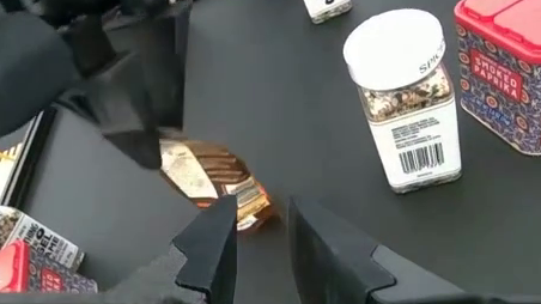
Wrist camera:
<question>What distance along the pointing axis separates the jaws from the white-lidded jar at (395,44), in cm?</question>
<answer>9.3 centimeters</answer>
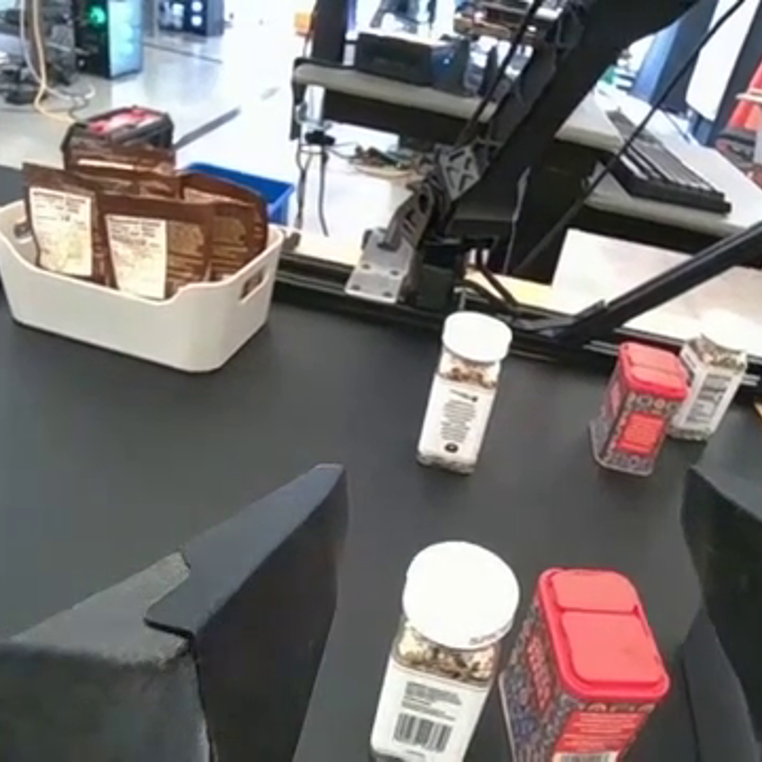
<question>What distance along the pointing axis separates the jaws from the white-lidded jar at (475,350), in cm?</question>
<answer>33.5 centimeters</answer>
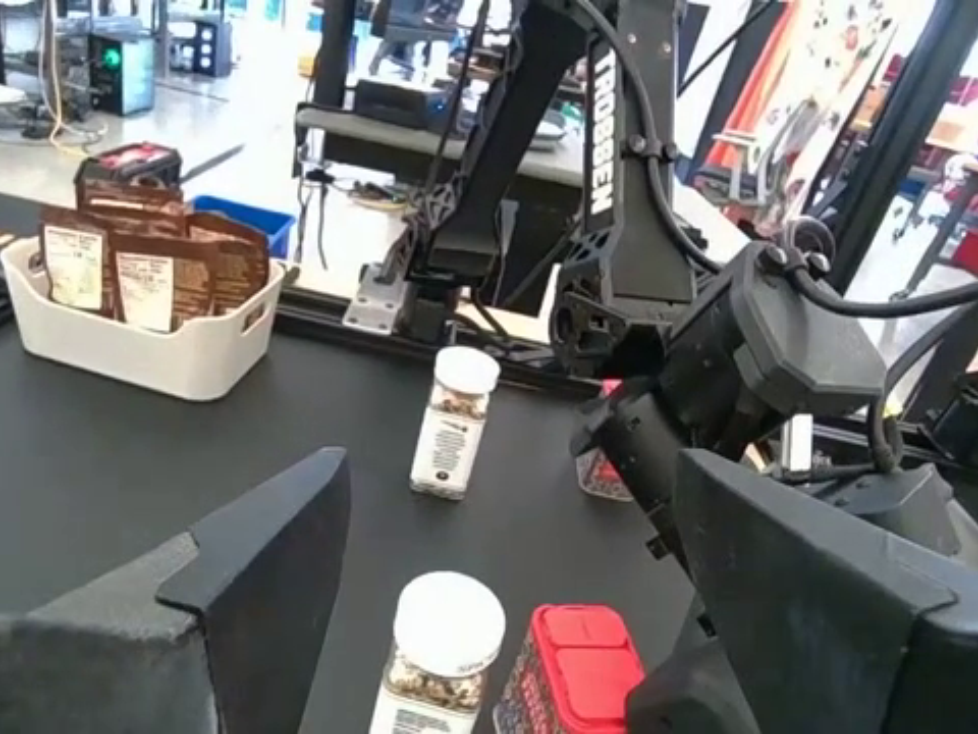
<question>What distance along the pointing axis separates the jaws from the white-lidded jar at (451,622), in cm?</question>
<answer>12.2 centimeters</answer>
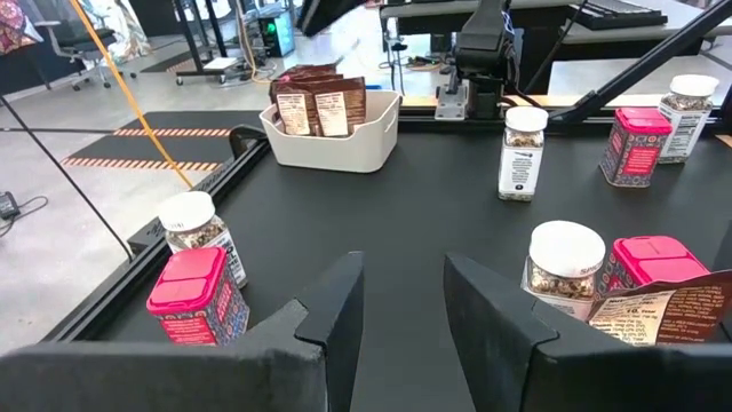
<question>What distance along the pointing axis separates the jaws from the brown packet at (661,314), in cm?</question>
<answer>8.9 centimeters</answer>
